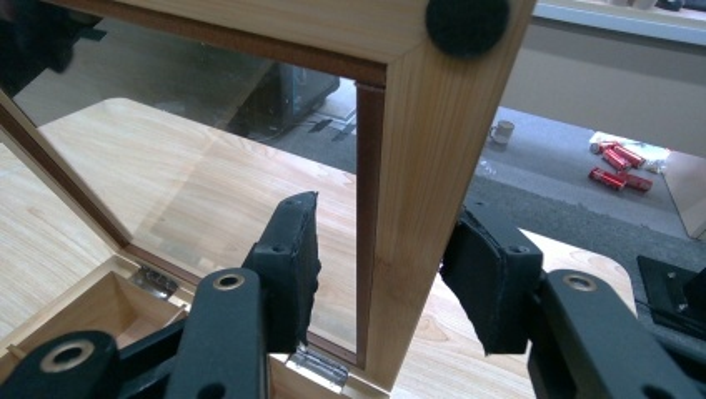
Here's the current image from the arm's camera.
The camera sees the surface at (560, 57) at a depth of 51.4 inches.
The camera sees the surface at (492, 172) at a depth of 67.3 inches.
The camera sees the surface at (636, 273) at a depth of 50.9 inches.
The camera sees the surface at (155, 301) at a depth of 10.3 inches.
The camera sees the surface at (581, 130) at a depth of 83.3 inches.
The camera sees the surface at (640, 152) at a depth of 76.7 inches.
